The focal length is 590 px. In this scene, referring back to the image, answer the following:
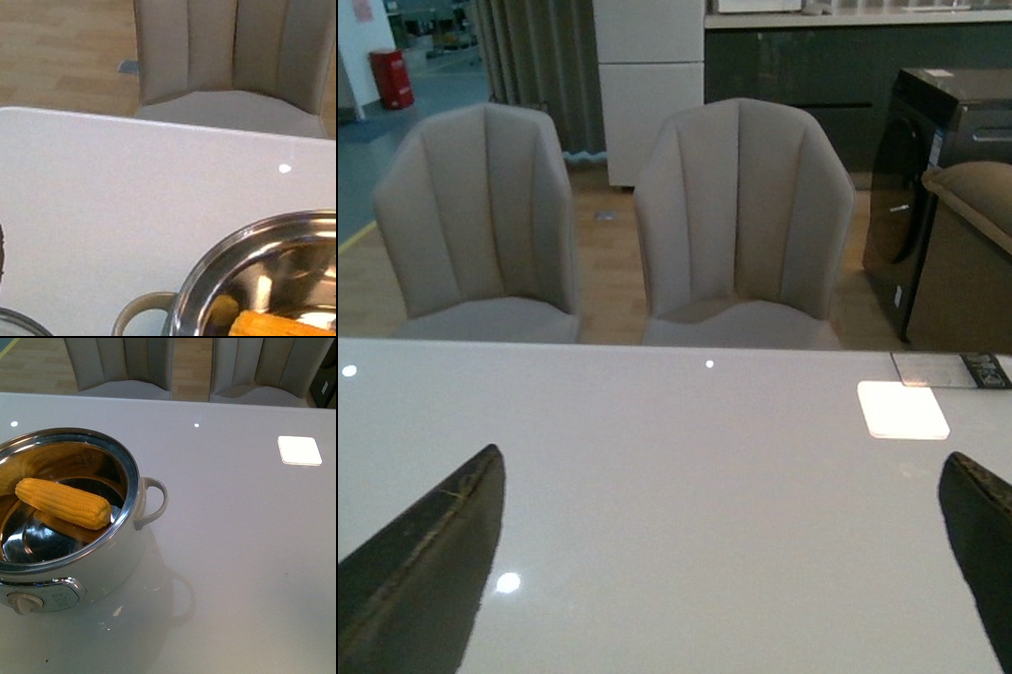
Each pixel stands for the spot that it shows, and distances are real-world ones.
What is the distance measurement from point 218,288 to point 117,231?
0.264 meters

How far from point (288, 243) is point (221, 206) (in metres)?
0.254

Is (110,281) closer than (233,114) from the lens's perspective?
Yes

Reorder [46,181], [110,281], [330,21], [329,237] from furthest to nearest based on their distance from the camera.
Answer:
[330,21] > [46,181] > [110,281] > [329,237]

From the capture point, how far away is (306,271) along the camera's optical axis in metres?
0.444

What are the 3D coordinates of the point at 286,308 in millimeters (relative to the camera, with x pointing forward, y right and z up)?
(456, 92, -108)

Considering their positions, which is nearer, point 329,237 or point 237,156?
point 329,237

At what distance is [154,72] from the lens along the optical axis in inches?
55.47

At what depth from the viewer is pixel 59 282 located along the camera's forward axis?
58.5cm

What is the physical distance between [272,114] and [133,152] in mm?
695

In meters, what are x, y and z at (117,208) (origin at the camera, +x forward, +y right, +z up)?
(0.681, -0.057, -0.045)

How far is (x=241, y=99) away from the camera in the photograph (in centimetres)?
145.1

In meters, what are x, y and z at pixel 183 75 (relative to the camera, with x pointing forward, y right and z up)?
(1.468, 0.039, 0.236)

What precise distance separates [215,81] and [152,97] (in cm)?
17.4

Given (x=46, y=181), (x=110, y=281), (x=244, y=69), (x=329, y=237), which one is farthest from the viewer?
(x=244, y=69)

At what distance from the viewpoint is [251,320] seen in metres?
0.429

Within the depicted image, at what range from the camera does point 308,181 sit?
716 millimetres

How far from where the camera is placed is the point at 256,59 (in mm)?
1434

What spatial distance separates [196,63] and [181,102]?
11.1cm

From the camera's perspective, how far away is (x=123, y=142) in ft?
2.585

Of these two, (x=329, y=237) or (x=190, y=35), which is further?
(x=190, y=35)

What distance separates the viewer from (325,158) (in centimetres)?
75.4

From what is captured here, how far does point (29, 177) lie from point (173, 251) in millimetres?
217
